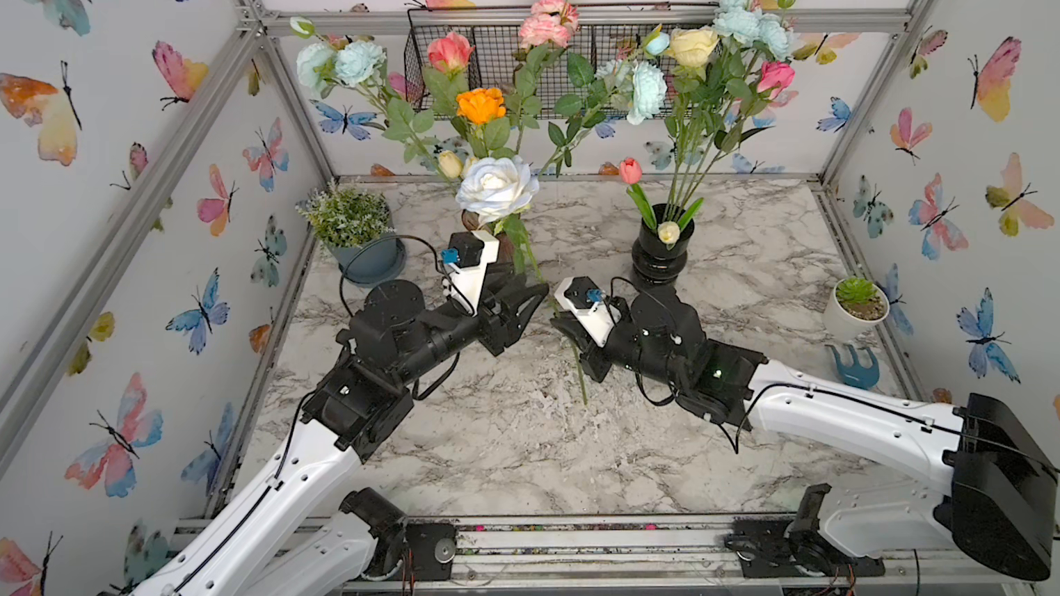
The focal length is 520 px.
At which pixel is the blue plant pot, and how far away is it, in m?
(367, 268), 1.017 m
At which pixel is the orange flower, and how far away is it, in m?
(479, 106), 0.814 m
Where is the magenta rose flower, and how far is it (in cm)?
(775, 76), 78.2 cm
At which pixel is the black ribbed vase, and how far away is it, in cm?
(648, 248), 93.9 cm
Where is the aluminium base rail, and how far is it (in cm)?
(502, 551), 76.3 cm
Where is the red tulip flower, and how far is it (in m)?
(631, 171), 0.823 m
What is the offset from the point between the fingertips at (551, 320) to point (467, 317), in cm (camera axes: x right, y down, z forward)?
-9.4, -3.0, -15.3
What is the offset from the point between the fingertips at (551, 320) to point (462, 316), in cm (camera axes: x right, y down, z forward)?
-9.9, -3.2, -15.4
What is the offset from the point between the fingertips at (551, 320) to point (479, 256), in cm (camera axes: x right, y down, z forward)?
-7.7, -10.1, -17.6
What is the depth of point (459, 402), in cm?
89.8
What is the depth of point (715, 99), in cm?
86.1
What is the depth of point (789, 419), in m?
0.52
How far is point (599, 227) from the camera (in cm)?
114.9
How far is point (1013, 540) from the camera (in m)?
0.41
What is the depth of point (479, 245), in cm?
56.6
